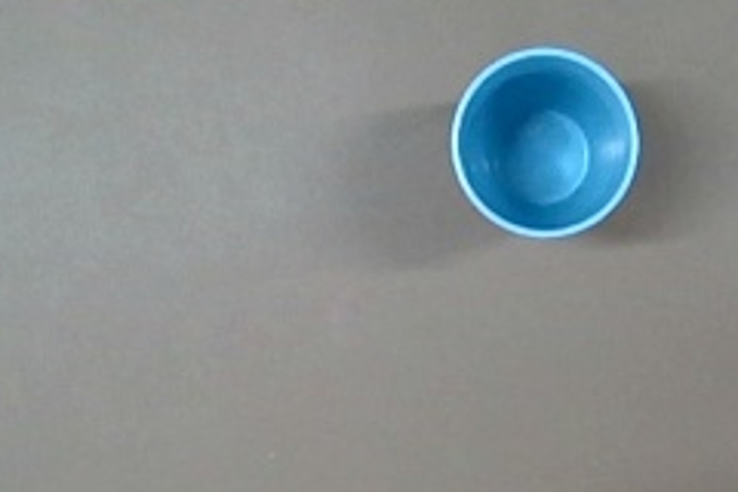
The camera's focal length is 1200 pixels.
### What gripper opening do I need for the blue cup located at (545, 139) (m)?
Something like 0.085 metres.

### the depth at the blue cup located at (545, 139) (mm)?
The depth is 586 millimetres.

